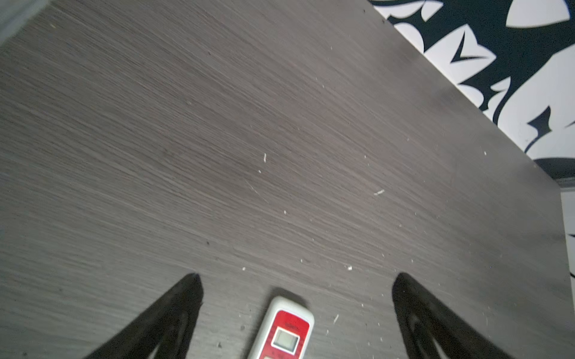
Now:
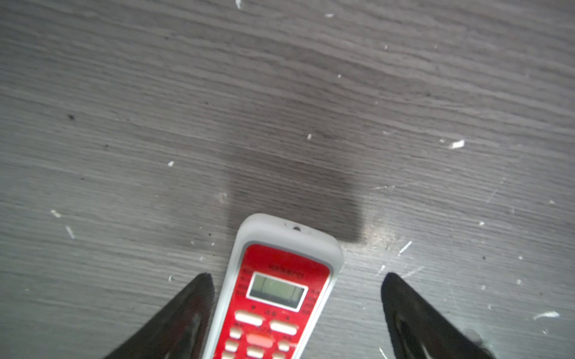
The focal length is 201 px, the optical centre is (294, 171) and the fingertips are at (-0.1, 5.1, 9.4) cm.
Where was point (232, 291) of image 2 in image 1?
[264, 341]
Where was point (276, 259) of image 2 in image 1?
[288, 320]
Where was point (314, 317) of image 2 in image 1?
[301, 357]
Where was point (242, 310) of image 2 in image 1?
[267, 354]
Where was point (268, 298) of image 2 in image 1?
[280, 345]
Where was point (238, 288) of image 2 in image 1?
[268, 338]
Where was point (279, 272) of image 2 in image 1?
[288, 327]
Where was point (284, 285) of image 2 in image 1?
[289, 336]
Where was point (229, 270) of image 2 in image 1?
[262, 330]
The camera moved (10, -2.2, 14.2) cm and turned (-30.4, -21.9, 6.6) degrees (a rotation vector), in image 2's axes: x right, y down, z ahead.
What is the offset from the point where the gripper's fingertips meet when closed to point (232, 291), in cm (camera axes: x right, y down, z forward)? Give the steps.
In image 1: (264, 341)
Lens distortion: small
With the camera's turn undone = (264, 341) rotated by (30.4, 21.9, -6.6) degrees = (352, 205)
Shift in x = 352 - 232 = 120 px
Pixels from centre = 352 - 294 = 58 px
Depth = (focal length * move right - pixels from centre * move ahead) / shift = (201 * 10 - 58 * 14.2) / 120 = (2010 - 823.6) / 120 = 1186.4 / 120 = 9.9 cm
Right of the camera ≈ -3.1 cm
Down from the camera ≈ 5.6 cm
Offset = (right, down, depth) - fingertips = (-3.1, 5.6, 9.9) - (-0.1, 5.1, 9.4) = (-3.0, 0.5, 0.5) cm
Would the fingertips close on that exact spot? maybe
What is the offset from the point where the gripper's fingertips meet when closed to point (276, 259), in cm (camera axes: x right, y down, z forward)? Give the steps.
In image 1: (288, 320)
Lens distortion: small
With the camera's turn undone = (288, 320) rotated by (30.4, 21.9, -6.6) degrees = (372, 192)
Shift in x = 372 - 276 = 96 px
Pixels from centre = 372 - 294 = 78 px
Depth = (focal length * move right - pixels from centre * move ahead) / shift = (201 * 10 - 78 * 14.2) / 96 = (2010 - 1107.6) / 96 = 902.4 / 96 = 9.4 cm
Right of the camera ≈ -0.8 cm
Down from the camera ≈ 3.9 cm
Offset = (right, down, depth) - fingertips = (-0.8, 3.9, 9.4) - (-0.1, 5.1, 9.4) = (-0.7, -1.2, 0.0) cm
Would the fingertips close on that exact spot? maybe
